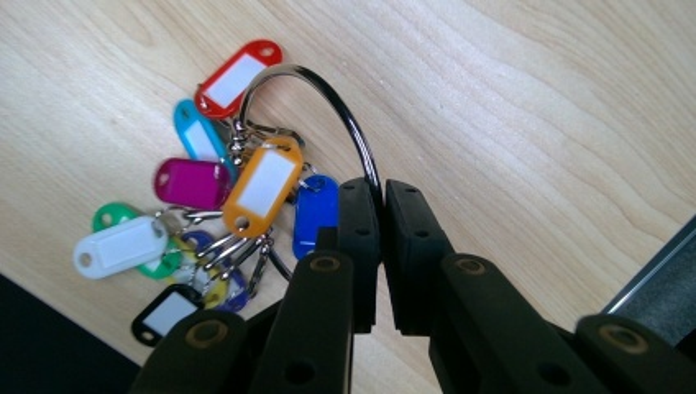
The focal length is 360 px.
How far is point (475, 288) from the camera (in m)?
0.066
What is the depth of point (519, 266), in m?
0.201
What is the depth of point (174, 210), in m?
0.175
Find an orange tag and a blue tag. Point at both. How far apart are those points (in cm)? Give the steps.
Orange tag: at (266, 181), depth ≈ 15.2 cm
Blue tag: at (201, 142), depth ≈ 16.5 cm
Gap across the image ≈ 3.8 cm
Depth gap = 16.5 − 15.2 = 1.3 cm
Straight-line distance = √(gap across the image² + depth gap²) = √(3.8² + 1.3²) = 4.0 cm
